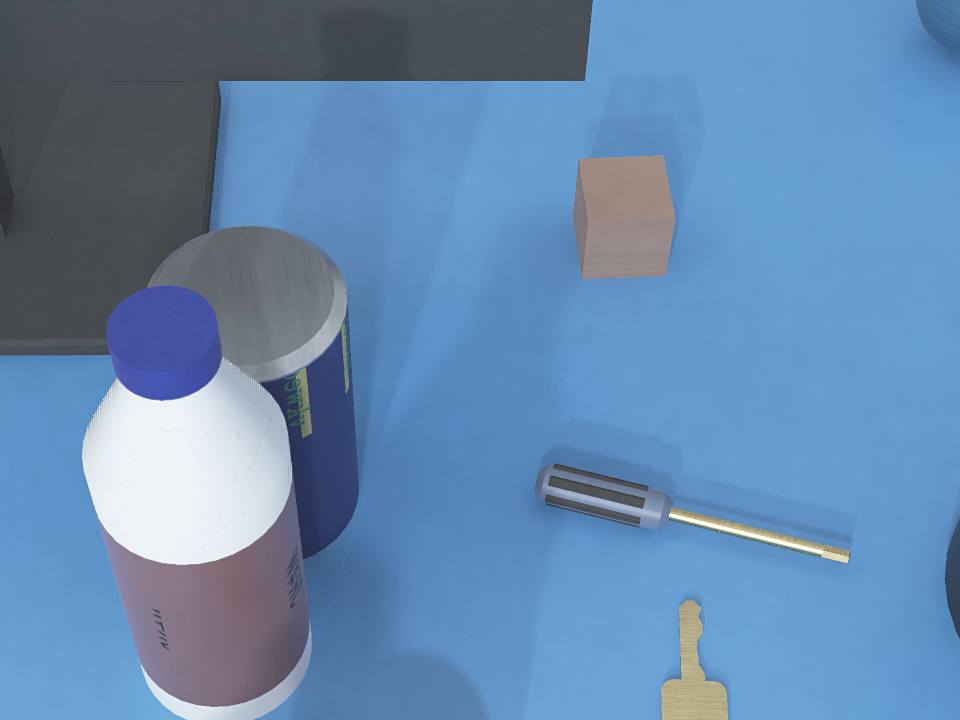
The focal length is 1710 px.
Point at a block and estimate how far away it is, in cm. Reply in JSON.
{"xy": [623, 217], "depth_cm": 69.2}
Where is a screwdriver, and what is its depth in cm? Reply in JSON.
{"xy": [652, 509], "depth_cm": 63.4}
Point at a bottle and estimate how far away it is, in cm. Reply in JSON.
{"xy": [198, 513], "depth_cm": 48.9}
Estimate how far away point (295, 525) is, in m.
0.54
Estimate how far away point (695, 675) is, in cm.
60.6
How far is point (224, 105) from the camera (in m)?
0.78
